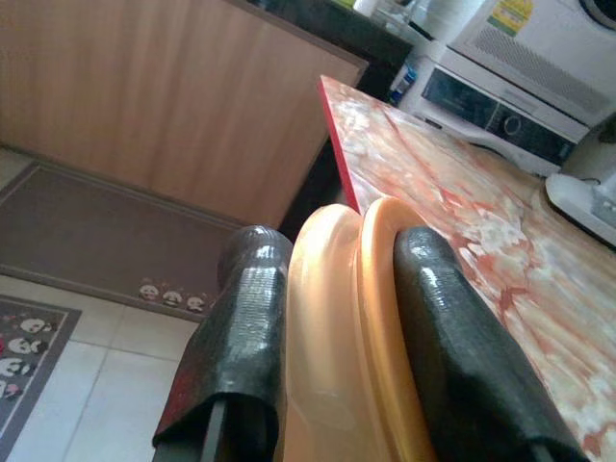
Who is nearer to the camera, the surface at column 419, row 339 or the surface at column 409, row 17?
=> The surface at column 419, row 339
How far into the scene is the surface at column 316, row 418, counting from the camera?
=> Roughly 66 millimeters
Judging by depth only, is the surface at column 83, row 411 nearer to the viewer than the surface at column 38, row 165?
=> Yes
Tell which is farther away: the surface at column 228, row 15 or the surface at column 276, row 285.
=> The surface at column 228, row 15
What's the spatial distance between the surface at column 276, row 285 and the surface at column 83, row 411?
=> Roughly 939 millimeters
